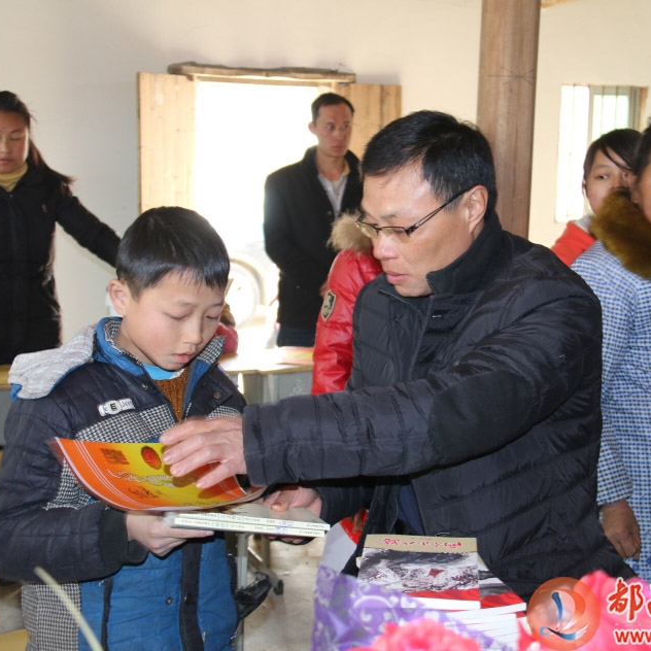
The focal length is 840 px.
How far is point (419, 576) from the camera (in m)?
1.03
